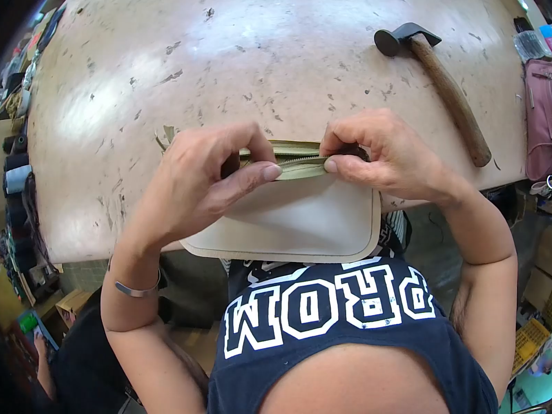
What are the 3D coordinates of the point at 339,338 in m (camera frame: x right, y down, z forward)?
(0.052, 0.112, 0.150)

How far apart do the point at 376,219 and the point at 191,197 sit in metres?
0.164

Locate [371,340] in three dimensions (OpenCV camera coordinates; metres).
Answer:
(0.078, 0.114, 0.140)

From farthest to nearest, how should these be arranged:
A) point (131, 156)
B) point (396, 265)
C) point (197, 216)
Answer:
point (131, 156)
point (396, 265)
point (197, 216)

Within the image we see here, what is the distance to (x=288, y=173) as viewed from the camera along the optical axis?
16.4 centimetres

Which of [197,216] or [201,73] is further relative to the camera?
[201,73]

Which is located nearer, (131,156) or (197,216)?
(197,216)

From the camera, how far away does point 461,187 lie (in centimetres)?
12.1

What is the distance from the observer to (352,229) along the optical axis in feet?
0.654

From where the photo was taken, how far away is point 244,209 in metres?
0.193

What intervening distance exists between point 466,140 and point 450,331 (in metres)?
0.222

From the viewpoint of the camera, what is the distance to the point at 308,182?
0.589 ft

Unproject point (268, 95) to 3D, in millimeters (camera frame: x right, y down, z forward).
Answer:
(-10, -114, 197)

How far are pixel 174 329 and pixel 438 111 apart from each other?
1.617 m

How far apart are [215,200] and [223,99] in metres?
0.135

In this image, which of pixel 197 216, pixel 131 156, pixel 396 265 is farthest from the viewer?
pixel 131 156

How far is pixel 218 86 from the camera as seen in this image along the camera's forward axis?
0.198 meters

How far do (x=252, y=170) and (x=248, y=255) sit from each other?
12.3 centimetres

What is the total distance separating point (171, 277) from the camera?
3.409 feet

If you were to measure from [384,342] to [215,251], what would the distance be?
0.650ft

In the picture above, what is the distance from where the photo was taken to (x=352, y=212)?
0.192 metres

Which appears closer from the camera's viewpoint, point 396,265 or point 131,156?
point 396,265

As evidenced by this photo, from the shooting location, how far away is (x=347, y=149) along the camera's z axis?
0.547 feet
